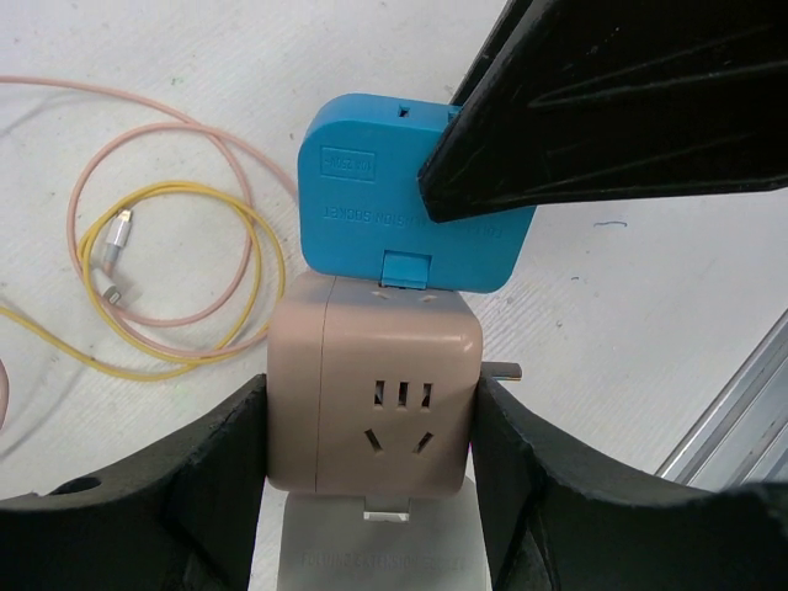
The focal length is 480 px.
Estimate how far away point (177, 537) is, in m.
0.073
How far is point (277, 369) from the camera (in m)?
0.122
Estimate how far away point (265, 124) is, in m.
0.274
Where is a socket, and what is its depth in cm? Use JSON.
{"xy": [373, 363], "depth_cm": 12.2}
